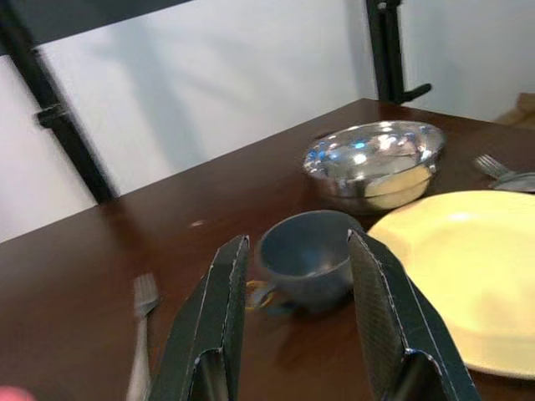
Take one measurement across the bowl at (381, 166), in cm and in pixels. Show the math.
Real span: about 13.5 cm
Edge pixels: (311, 179), (438, 156)
Span in the image = sqrt((438 - 311)^2 + (179 - 156)^2) = 129 px
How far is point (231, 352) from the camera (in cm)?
7.2
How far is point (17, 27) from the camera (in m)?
0.644
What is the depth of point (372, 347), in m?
0.082
